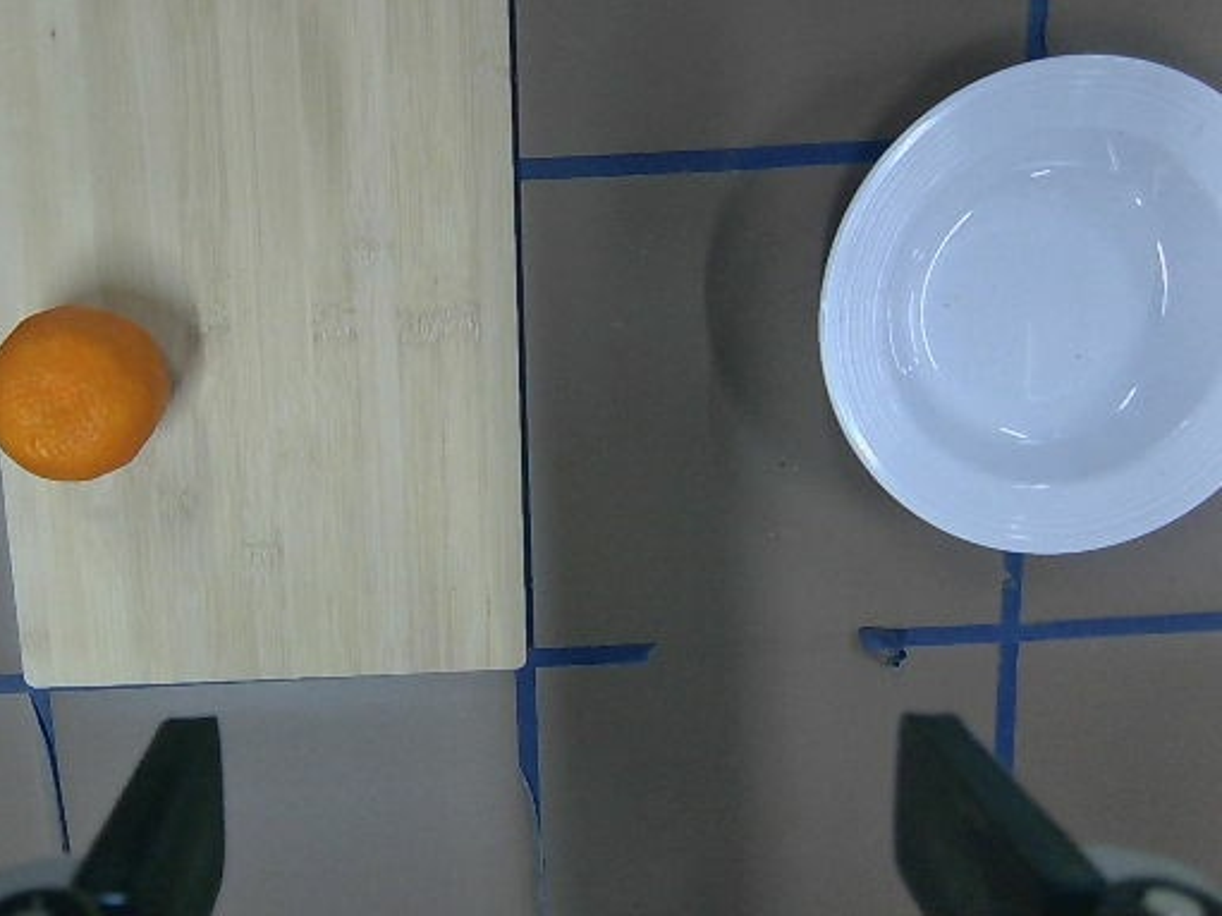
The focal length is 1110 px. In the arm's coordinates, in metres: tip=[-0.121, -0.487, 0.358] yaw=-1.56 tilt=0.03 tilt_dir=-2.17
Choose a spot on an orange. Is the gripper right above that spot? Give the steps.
Orange: pixel (77, 383)
Spot straight below the gripper: (478, 371)
Offset right in the picture ≈ -0.161 m
Offset up in the picture ≈ 0.010 m
Picture right, in the arm's axes = (cos(yaw), sin(yaw)) = (cos(-1.56), sin(-1.56)) = (0.011, -1.000)
Picture up, in the arm's axes = (-sin(yaw), cos(yaw)) = (1.000, 0.011)
Move = offset right × picture right + offset up × picture up = -0.161 × (0.011, -1.000) + 0.010 × (1.000, 0.011) = (0.008, 0.161) m
Target = tip + move = (-0.121, -0.487) + (0.008, 0.161) = (-0.113, -0.326) m
Length of the move = √(0.008² + 0.161²) = 0.161 m
Lined up (within 0.02 m)? 0.161 ≥ 0.02, so no
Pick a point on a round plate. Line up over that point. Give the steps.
Round plate: pixel (1022, 307)
Spot straight below the gripper: (478, 371)
Offset right in the picture ≈ 0.255 m
Offset up in the picture ≈ 0.024 m
Picture right, in the arm's axes = (cos(yaw), sin(yaw)) = (cos(-1.56), sin(-1.56)) = (0.011, -1.000)
Picture up, in the arm's axes = (-sin(yaw), cos(yaw)) = (1.000, 0.011)
Move = offset right × picture right + offset up × picture up = 0.255 × (0.011, -1.000) + 0.024 × (1.000, 0.011) = (0.027, -0.255) m
Target = tip + move = (-0.121, -0.487) + (0.027, -0.255) = (-0.094, -0.742) m
Length of the move = √(0.027² + (-0.255)²) = 0.256 m
Lined up already (within 0.02 m)? 0.256 ≥ 0.02, so no
